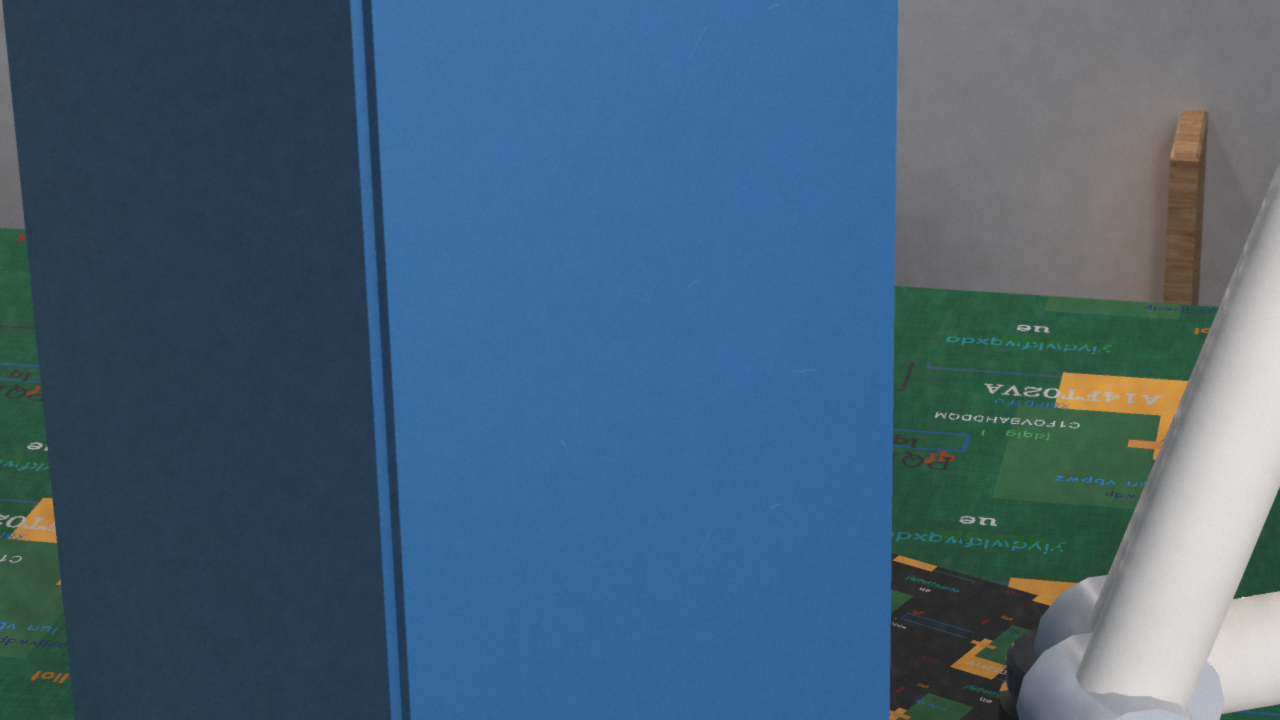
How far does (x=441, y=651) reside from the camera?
3.348ft

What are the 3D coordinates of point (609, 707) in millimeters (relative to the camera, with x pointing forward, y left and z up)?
(1055, 10, -111)

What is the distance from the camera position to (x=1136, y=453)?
1.737 m

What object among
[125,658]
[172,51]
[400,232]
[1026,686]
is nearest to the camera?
[400,232]

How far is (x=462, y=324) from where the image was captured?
982 millimetres

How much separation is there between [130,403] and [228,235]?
19.1 centimetres

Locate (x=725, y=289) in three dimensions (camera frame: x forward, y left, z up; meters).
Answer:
(1.016, -0.026, 0.022)

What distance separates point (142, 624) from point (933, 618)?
39.3cm

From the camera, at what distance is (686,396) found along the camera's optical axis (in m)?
1.025

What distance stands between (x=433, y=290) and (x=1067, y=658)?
361 millimetres

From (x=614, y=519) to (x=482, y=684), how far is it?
0.066 m

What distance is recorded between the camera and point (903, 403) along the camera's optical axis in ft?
5.908

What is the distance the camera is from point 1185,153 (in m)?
3.791

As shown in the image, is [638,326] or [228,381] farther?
[228,381]

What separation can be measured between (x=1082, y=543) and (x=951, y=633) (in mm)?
153

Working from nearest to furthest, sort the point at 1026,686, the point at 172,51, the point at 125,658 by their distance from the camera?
the point at 172,51, the point at 1026,686, the point at 125,658

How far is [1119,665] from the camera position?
119.6cm

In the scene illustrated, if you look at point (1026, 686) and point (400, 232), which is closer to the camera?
point (400, 232)

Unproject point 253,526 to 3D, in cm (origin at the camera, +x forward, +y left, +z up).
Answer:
(114.0, 13.3, -5.7)

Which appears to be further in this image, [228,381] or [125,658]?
[125,658]

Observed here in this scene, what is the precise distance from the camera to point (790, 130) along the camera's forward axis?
39.59 inches

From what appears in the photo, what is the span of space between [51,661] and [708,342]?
62.6cm

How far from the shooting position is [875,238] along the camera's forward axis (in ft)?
3.389
